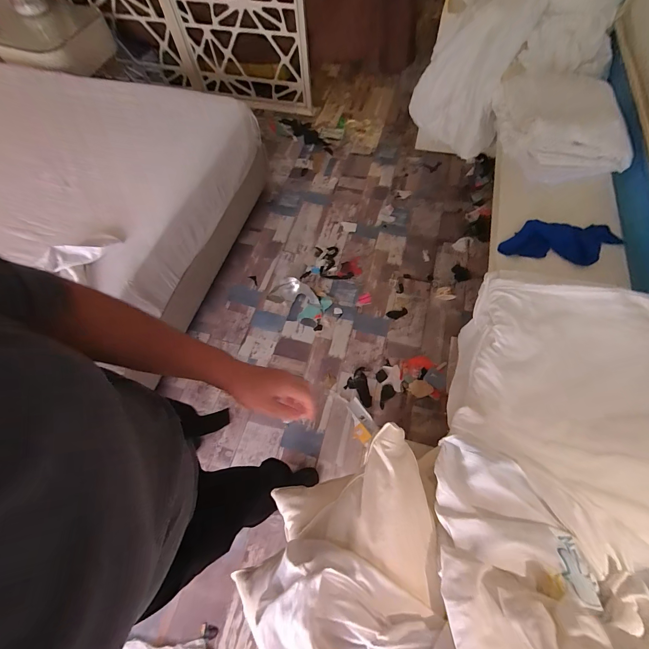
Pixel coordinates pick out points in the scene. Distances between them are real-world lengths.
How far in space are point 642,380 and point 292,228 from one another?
151.0cm

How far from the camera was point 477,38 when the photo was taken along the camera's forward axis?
1.118m

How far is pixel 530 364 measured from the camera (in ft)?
1.843

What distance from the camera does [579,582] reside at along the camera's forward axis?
34.7 cm

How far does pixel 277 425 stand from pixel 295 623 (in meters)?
0.877

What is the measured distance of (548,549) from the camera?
1.208 feet

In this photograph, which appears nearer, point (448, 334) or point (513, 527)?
point (513, 527)

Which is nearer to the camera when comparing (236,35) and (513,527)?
(513,527)

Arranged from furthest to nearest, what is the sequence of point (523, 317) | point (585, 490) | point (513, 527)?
point (523, 317) > point (585, 490) > point (513, 527)

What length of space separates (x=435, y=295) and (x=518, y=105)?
0.772m

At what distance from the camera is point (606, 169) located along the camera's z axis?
31.32 inches

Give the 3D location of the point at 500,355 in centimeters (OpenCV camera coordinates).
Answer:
(33.5, 6.0, 56.5)

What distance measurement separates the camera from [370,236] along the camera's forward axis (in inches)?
66.02

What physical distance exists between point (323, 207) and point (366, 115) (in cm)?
110.1

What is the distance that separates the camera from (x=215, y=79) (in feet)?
6.928

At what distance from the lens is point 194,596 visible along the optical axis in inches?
39.12

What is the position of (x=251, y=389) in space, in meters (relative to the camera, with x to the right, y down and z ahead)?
(-0.101, 0.090, 0.416)

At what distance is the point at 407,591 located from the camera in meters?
0.410

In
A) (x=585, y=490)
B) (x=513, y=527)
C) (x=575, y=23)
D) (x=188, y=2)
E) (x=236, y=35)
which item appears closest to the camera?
(x=513, y=527)

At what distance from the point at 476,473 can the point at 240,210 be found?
5.758 feet

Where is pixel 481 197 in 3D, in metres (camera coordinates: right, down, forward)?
(0.901, -0.727, 1.706)

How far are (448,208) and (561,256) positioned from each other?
3.839 feet
